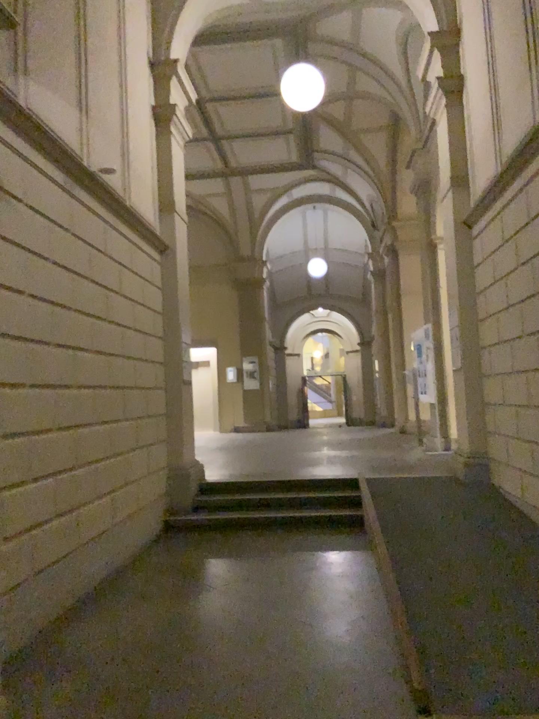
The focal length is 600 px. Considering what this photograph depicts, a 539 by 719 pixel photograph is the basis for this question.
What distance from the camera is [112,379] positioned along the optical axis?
4883 mm

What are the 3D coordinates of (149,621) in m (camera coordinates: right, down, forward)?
(-0.71, 1.59, 3.56)

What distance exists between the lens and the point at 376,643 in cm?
314

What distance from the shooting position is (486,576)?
3.68 meters

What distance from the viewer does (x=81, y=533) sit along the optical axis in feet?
13.7

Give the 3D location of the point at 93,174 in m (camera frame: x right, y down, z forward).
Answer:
(-1.39, -1.40, 4.73)

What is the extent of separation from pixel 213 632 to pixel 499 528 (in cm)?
230

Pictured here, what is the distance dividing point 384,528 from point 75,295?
9.67 ft

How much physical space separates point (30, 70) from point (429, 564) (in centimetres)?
413

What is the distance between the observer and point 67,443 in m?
4.03

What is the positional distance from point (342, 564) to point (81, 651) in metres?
2.01

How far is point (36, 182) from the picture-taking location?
12.3 ft

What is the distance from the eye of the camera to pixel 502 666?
272 centimetres

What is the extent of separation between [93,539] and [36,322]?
170 cm

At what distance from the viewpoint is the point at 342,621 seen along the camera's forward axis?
136 inches

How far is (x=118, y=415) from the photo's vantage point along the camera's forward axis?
499cm

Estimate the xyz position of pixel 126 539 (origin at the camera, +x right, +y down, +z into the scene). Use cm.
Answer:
(-118, 156, 499)
